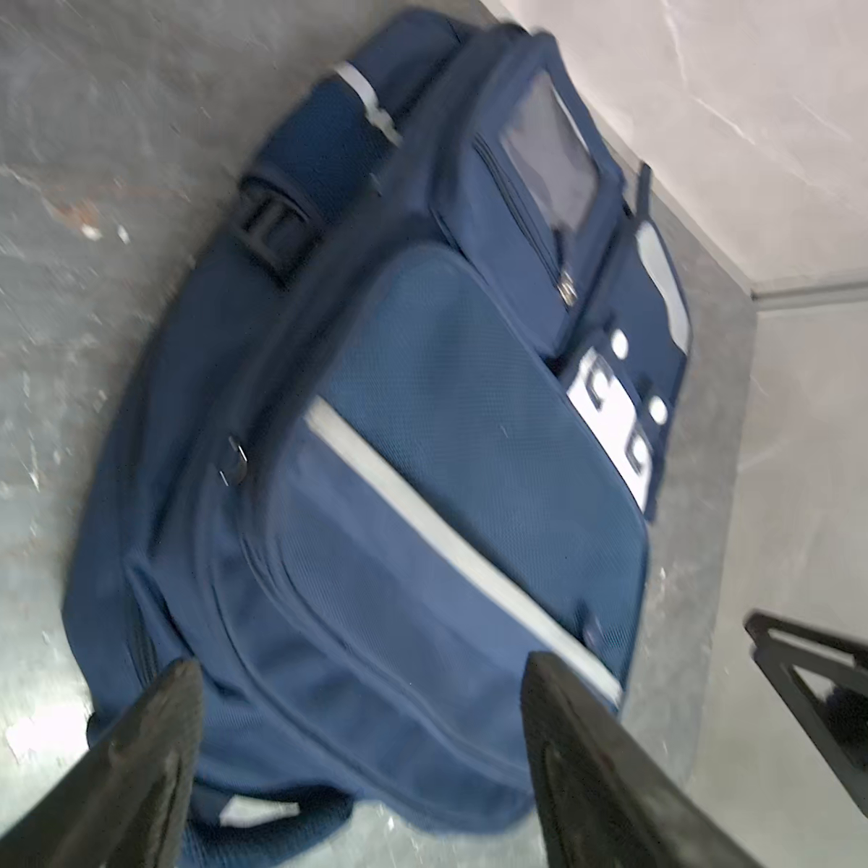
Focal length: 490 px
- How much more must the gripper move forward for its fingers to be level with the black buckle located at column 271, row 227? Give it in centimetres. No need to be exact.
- 17 centimetres
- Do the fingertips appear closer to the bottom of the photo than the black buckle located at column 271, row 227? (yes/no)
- Yes
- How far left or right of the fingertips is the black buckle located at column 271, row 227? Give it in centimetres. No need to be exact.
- 4 centimetres to the left
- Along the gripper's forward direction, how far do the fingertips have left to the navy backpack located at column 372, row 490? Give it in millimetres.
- 91 millimetres
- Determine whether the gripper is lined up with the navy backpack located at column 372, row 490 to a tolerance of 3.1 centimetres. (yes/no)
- Yes
